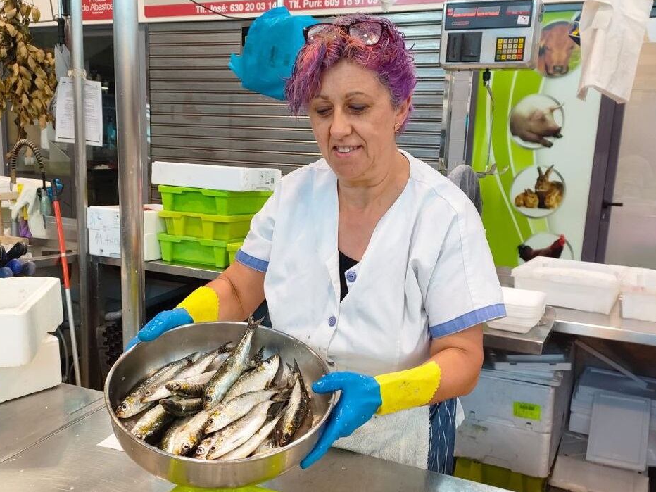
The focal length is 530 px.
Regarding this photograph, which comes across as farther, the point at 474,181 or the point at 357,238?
the point at 474,181

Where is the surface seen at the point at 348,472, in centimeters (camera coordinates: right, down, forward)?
(5, 55, 129)

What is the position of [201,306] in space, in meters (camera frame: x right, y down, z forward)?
(-0.36, 0.17, 1.50)

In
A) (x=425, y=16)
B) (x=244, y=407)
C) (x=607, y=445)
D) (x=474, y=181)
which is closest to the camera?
(x=244, y=407)

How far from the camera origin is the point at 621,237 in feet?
13.6

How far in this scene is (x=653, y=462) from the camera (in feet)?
8.56

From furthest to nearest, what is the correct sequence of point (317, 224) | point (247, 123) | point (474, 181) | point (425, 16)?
1. point (247, 123)
2. point (425, 16)
3. point (474, 181)
4. point (317, 224)

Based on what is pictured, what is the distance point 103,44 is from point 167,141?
1.15m

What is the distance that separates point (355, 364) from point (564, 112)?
3433 millimetres

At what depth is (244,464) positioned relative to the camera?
0.88 m

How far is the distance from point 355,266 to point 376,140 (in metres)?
0.35

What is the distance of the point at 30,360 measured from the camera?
1.49 m

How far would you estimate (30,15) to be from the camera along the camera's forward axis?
2808mm

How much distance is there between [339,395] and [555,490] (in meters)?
2.10

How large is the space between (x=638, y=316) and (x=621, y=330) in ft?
0.67

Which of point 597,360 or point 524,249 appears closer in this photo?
point 597,360

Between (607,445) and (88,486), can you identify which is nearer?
(88,486)

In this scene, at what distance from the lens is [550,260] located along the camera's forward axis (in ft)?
9.10

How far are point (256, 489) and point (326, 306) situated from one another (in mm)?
527

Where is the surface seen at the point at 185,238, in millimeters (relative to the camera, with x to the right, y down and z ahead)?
(-841, -46, 3139)

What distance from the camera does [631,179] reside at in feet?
13.5

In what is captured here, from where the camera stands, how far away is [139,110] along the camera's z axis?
1.73 meters

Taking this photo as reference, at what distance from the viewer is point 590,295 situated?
7.80 feet
